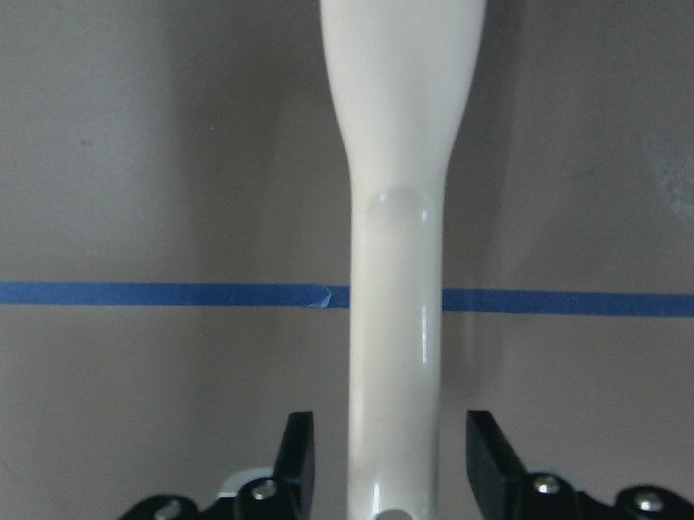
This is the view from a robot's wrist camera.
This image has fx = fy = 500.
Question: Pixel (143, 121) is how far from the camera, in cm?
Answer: About 17.6 cm

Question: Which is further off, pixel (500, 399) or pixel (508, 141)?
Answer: Pixel (500, 399)

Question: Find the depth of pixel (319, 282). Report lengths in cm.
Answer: About 19.6 cm

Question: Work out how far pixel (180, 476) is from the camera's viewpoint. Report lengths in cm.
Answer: About 23.5 cm

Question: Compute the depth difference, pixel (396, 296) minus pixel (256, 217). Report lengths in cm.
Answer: About -6.8 cm

